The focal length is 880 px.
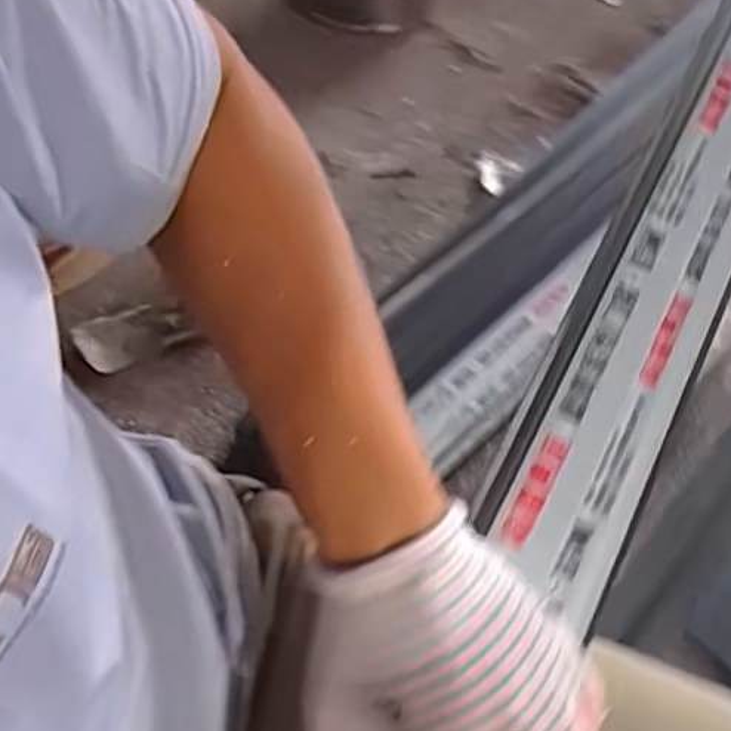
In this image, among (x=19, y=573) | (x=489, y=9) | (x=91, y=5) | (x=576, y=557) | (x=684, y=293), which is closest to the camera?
(x=19, y=573)

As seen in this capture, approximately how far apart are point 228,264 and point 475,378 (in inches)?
24.00

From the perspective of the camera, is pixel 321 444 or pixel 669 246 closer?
pixel 321 444

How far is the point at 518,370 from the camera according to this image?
96.6 cm

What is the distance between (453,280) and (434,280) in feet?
0.082

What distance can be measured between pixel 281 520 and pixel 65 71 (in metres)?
0.291

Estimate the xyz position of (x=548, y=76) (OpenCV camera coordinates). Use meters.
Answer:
(0.298, -0.470, 1.439)

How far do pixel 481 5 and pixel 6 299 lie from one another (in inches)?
56.45

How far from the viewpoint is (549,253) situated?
1116mm

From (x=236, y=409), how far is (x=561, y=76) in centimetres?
80.3

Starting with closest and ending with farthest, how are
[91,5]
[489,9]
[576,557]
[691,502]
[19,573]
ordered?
[19,573], [91,5], [576,557], [691,502], [489,9]

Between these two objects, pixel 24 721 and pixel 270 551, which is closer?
pixel 24 721

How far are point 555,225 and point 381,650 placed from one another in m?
0.879

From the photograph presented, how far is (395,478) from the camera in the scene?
37.2 centimetres

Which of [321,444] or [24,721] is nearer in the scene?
[24,721]

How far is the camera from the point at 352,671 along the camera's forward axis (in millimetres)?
364

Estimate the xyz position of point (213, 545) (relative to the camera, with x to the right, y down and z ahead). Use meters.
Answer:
(-0.083, 0.099, 0.487)

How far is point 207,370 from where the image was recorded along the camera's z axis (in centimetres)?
107.7

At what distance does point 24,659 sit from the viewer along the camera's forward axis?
258mm

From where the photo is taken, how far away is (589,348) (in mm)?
468

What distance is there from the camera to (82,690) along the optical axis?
28.6 cm

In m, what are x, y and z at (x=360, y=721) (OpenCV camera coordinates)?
(-0.002, 0.152, 0.371)

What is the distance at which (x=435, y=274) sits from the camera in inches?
45.23
